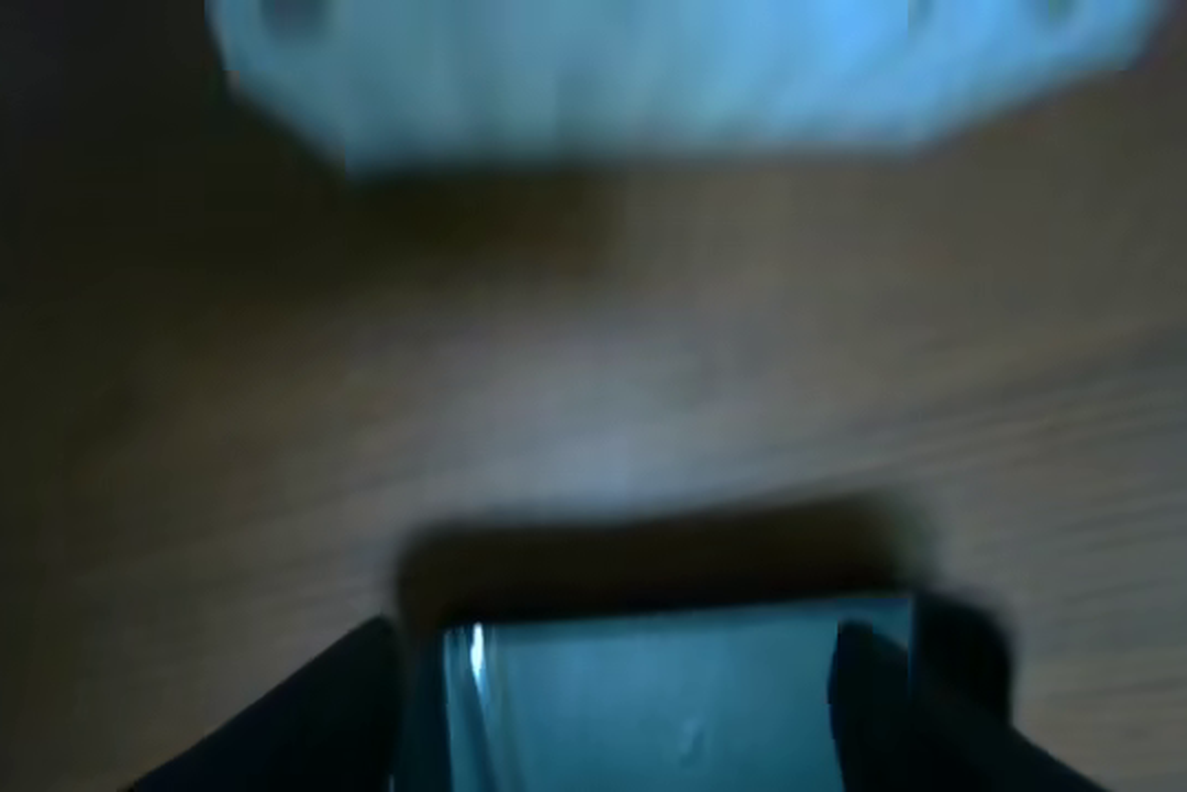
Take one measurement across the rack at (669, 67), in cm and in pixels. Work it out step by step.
True size ≈ 26.5 cm
Edges: (234, 89), (1054, 89)
Size in pixels = 1054 − 234 = 820 px
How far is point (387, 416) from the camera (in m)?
0.227
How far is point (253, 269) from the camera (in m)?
0.218
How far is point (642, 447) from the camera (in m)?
0.237
